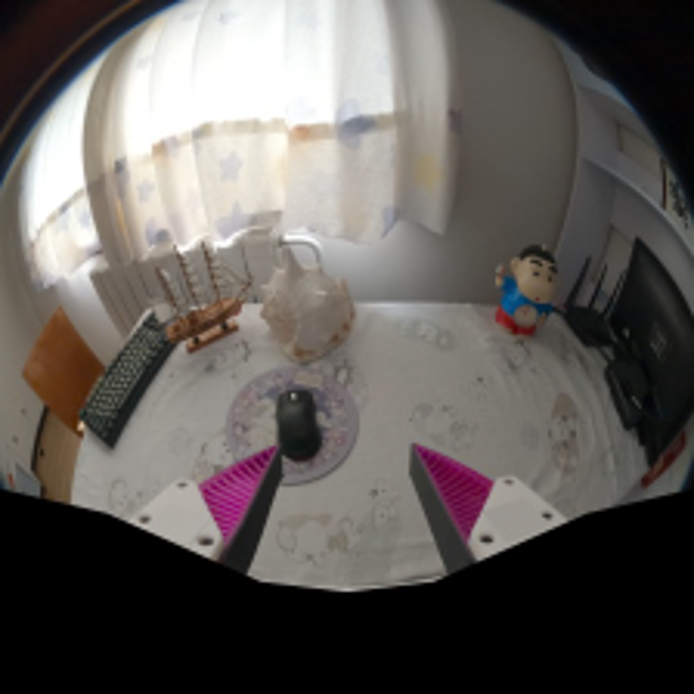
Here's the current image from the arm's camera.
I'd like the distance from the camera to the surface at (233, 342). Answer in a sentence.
Relative to the camera, the surface at (233, 342) sits at a depth of 21.9 inches.
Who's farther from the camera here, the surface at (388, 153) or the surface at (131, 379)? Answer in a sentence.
For the surface at (388, 153) versus the surface at (131, 379), the deeper object is the surface at (388, 153).
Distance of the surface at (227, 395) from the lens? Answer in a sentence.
Seen from the camera, the surface at (227, 395) lies at a depth of 18.2 inches.
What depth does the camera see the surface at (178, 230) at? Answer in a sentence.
Seen from the camera, the surface at (178, 230) lies at a depth of 24.8 inches.
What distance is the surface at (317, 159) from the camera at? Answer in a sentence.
The range from the camera to the surface at (317, 159) is 20.6 inches.
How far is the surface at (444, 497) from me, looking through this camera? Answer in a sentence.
The surface at (444, 497) has a depth from the camera of 3.7 inches.
